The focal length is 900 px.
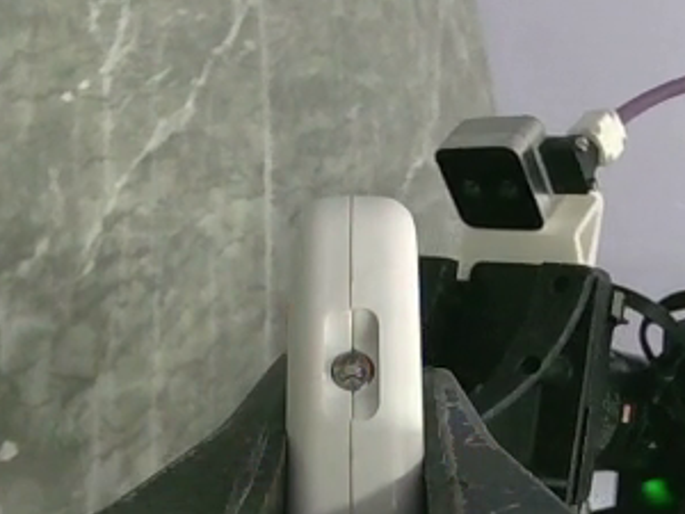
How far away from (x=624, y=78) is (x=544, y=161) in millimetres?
476

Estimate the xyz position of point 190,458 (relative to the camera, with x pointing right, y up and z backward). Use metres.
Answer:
(-0.017, -0.022, -0.099)

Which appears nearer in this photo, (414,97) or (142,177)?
(142,177)

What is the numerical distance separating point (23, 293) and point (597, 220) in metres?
0.212

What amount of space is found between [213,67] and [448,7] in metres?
0.358

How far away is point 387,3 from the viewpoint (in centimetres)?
59.3

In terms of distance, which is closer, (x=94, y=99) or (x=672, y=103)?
(x=94, y=99)

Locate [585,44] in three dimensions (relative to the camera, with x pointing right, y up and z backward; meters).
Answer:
(0.216, 0.188, -0.782)

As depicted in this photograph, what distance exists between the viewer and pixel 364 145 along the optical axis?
52.5 centimetres

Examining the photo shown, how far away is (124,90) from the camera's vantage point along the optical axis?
13.47 inches

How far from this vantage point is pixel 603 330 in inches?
12.57

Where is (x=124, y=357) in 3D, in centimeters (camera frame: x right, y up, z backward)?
(-7.6, -3.6, -32.0)

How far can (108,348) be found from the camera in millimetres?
313

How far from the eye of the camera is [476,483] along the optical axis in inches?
3.64

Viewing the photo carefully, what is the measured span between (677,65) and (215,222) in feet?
1.727

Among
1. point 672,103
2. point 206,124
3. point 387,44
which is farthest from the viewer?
point 672,103

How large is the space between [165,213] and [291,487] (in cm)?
27.1

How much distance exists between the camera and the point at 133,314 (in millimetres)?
328

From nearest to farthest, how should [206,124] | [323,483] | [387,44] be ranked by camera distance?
[323,483] → [206,124] → [387,44]

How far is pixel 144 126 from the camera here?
350mm

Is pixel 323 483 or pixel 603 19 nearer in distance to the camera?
pixel 323 483

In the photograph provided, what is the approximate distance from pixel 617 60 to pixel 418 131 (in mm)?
265

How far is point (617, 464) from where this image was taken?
14.74 inches
